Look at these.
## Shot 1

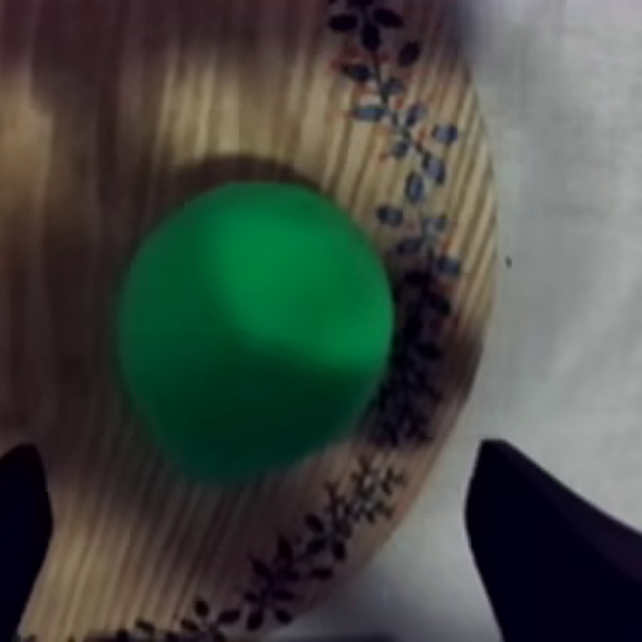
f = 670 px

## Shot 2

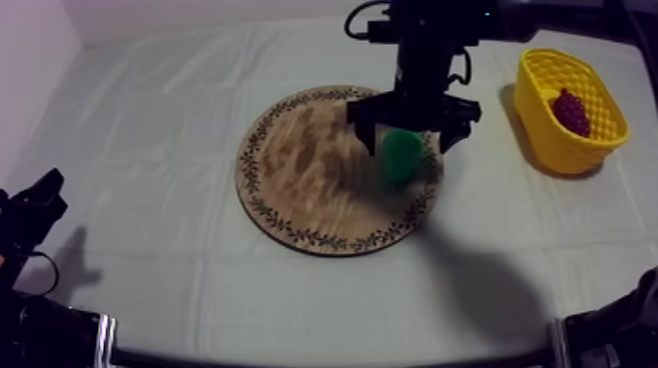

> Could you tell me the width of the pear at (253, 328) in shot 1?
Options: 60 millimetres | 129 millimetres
60 millimetres
